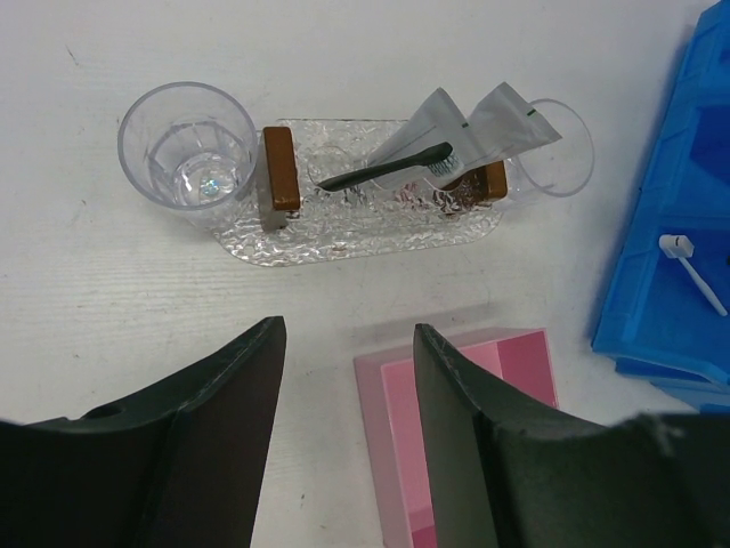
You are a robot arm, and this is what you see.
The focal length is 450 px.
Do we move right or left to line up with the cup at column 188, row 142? Left
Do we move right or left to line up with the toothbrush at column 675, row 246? Right
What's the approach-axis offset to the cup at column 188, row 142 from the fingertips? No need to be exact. 22 centimeters
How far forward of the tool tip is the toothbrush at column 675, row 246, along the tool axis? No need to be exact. 22 centimeters
